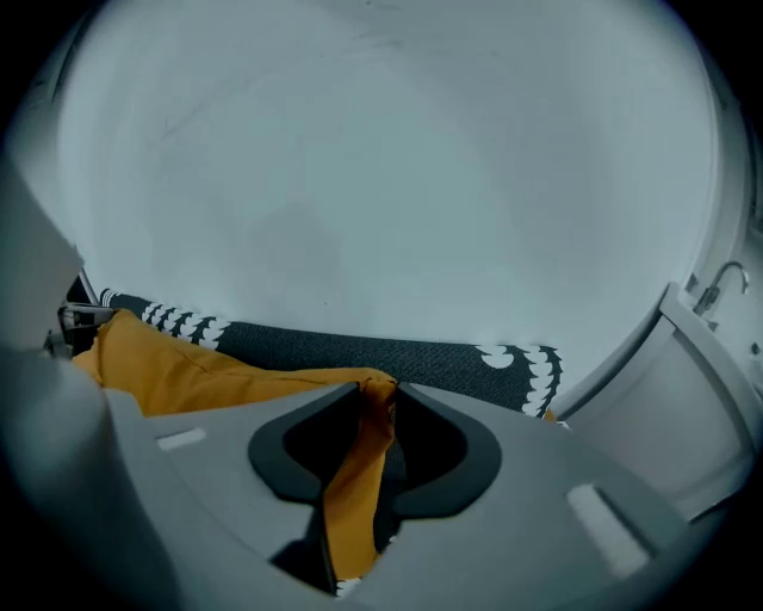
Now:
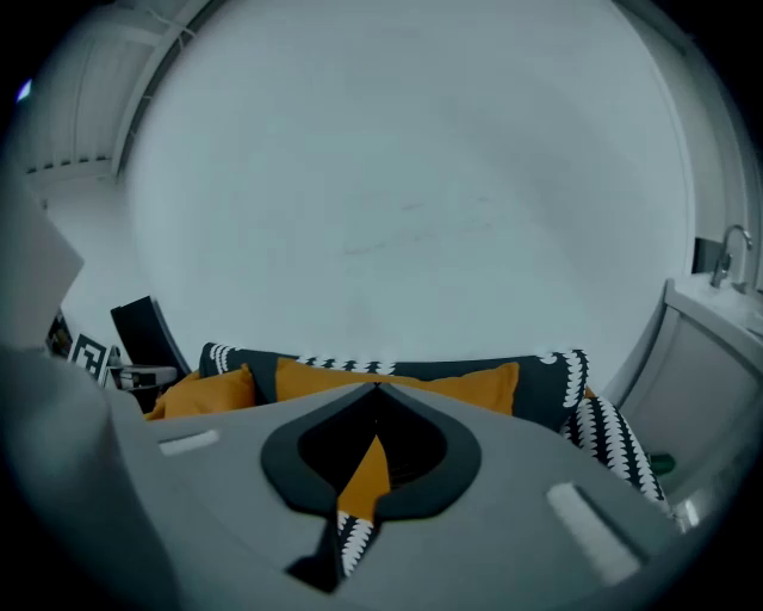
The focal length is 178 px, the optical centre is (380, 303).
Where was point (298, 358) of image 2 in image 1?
[146, 307]
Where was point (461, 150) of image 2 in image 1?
out of view
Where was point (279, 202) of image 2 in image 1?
out of view
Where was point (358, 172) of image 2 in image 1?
out of view
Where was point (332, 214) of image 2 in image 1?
out of view
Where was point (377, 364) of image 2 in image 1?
[205, 328]
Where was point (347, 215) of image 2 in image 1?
out of view
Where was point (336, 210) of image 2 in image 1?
out of view
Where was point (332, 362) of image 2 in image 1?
[167, 316]
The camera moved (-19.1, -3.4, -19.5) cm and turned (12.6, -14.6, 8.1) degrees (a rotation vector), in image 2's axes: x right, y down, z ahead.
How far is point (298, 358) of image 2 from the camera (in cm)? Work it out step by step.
Match in image 1: (146, 307)
Lens distortion: too large to triangulate
Depth ≈ 53.1 cm
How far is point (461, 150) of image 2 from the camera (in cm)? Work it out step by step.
Match in image 1: out of view, so can't triangulate
Depth ≈ 24.6 cm
